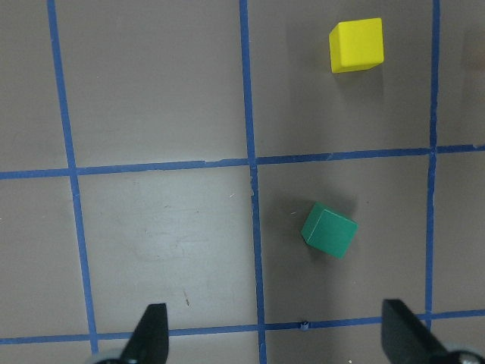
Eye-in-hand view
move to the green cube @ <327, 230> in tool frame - right: 0.090m; down: 0.030m; forward: 0.271m
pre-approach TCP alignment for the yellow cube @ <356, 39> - right: 0.117m; up: 0.196m
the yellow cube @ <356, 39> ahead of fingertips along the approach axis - 0.264m
